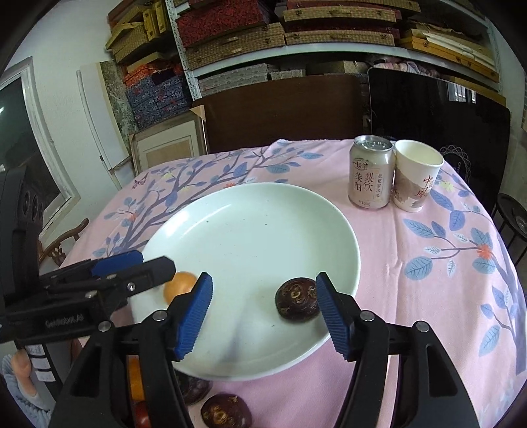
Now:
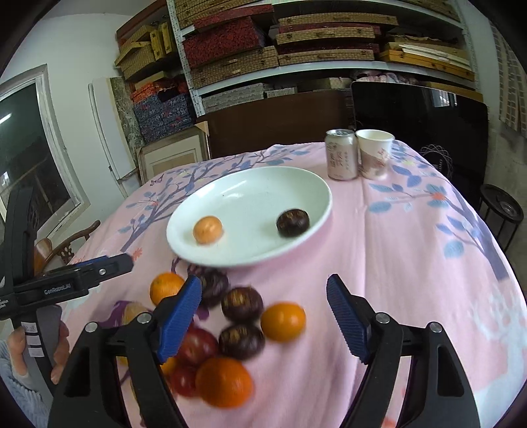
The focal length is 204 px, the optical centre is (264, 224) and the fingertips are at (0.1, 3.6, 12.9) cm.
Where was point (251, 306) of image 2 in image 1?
out of view
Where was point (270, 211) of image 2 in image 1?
[269, 258]
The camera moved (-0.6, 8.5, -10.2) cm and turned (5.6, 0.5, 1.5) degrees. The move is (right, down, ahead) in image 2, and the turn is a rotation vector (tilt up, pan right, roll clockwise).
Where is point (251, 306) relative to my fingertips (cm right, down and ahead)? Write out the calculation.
Same point in image 1: out of view, so can't triangulate
Depth by eye ≈ 18.0 cm
Right of the camera ≈ -1.3 cm
Down from the camera ≈ 7.7 cm
Offset = (right, down, depth) − fingertips = (-1.3, 7.7, 18.0) − (0.1, 3.6, 12.9) = (-1.4, 4.1, 5.1) cm
Would closing now pinch that exact spot? no
